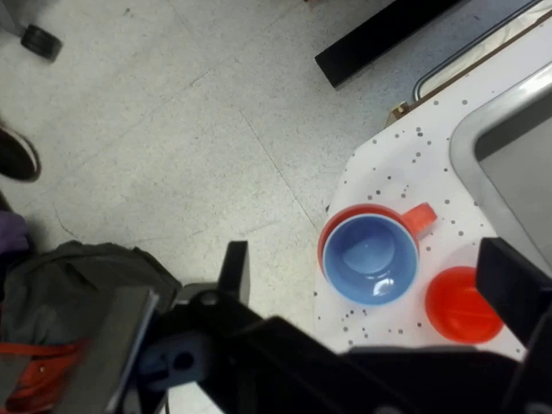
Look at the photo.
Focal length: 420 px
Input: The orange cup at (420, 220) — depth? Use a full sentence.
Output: In camera coordinates, the orange cup at (420, 220) has a depth of 27.2 centimeters.
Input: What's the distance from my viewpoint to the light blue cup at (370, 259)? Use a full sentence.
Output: In camera coordinates, the light blue cup at (370, 259) has a depth of 27.2 centimeters.
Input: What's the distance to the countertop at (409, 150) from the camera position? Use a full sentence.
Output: The camera is separated from the countertop at (409, 150) by 28.0 centimeters.
